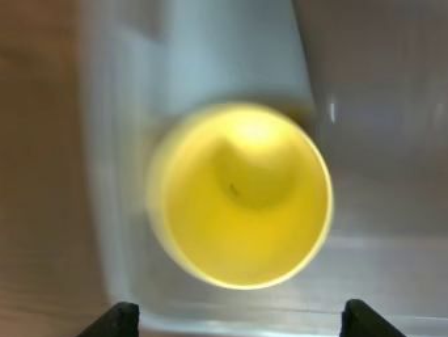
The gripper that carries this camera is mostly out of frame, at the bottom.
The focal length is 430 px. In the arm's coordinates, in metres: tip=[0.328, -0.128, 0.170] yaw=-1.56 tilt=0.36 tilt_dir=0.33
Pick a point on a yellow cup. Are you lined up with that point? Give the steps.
Yellow cup: pixel (240, 182)
Going straight down, the gripper lands at: (261, 193)
Offset right in the image ≈ -0.012 m
Offset up in the image ≈ 0.009 m
Image right, in the arm's axes = (cos(yaw), sin(yaw)) = (cos(-1.56), sin(-1.56)) = (0.011, -1.000)
Image up, in the arm's axes = (-sin(yaw), cos(yaw)) = (1.000, 0.011)
Move = offset right × image right + offset up × image up = -0.012 × (0.011, -1.000) + 0.009 × (1.000, 0.011) = (0.009, 0.012) m
Target = tip + move = (0.328, -0.128) + (0.009, 0.012) = (0.337, -0.116) m
Distance to move = √(0.009² + 0.012²) = 0.015 m
Lined up (within 0.02 m)? 0.015 < 0.02, so yes
